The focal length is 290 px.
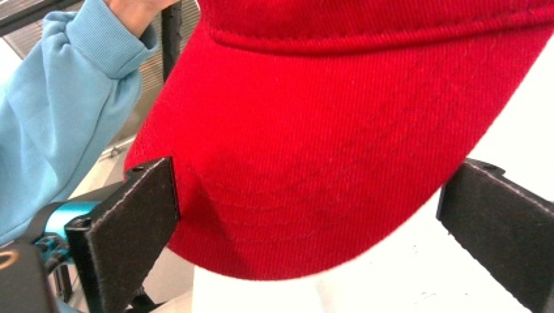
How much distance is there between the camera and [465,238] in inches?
3.30

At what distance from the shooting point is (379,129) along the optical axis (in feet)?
0.290

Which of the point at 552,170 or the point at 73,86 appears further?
the point at 73,86

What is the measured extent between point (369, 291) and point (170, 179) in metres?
0.166

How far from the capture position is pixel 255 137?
0.100 m

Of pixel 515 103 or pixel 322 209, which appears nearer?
pixel 322 209

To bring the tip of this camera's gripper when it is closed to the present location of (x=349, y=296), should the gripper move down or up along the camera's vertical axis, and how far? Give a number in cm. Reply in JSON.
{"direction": "down", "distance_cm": 9.0}

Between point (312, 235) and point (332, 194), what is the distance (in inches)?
0.63

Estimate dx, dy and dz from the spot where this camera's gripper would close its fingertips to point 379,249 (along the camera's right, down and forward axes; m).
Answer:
(0.069, 0.064, 0.102)

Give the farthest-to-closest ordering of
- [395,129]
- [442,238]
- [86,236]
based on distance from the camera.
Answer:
[442,238]
[395,129]
[86,236]

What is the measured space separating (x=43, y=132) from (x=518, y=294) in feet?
1.127

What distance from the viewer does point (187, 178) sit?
11.0cm

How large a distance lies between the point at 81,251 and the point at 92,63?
0.839ft

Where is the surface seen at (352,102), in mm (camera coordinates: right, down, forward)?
(24, -17, 90)

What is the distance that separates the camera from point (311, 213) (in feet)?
0.316

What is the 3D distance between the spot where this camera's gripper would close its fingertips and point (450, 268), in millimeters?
145

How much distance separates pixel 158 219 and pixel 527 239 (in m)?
0.091

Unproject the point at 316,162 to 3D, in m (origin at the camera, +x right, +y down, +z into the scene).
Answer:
(0.013, 0.002, 0.094)

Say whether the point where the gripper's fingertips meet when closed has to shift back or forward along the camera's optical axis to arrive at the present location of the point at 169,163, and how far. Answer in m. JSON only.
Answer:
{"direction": "back", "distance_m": 0.027}

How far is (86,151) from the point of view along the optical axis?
28.4 cm

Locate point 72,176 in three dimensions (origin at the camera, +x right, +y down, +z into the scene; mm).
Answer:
(-210, 21, 289)

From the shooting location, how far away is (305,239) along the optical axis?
0.098 m

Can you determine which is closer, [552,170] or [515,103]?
[552,170]

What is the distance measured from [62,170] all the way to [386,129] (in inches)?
12.30

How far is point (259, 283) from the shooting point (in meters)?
0.228

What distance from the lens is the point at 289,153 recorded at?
3.81 inches

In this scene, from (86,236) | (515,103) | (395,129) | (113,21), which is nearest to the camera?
(86,236)
